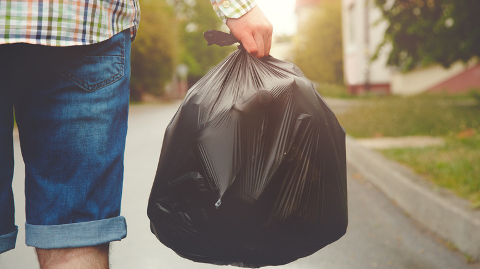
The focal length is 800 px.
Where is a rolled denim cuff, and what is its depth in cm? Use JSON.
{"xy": [76, 233], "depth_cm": 166.9}
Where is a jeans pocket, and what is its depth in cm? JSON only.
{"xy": [93, 62], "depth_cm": 167.9}
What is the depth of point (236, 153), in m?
1.85
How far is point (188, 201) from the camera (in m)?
1.89
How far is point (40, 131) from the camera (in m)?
1.66
